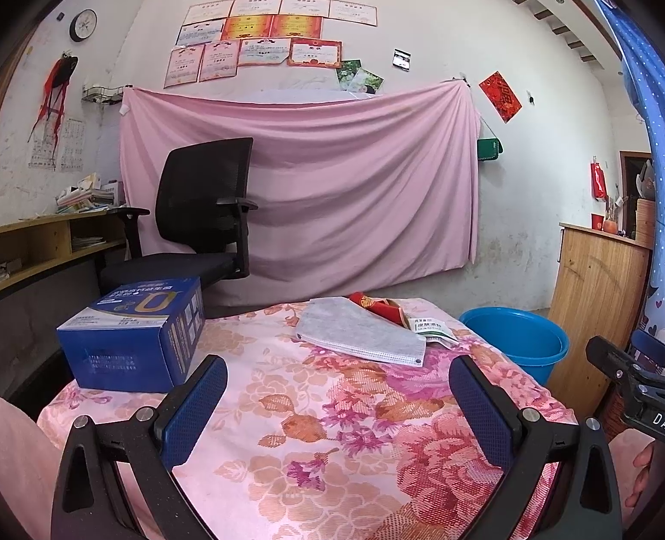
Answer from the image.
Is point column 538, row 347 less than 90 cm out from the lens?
Yes
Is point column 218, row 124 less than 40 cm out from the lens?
No
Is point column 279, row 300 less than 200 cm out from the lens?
Yes
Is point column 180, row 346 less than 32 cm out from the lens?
Yes
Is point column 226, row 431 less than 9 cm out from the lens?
No
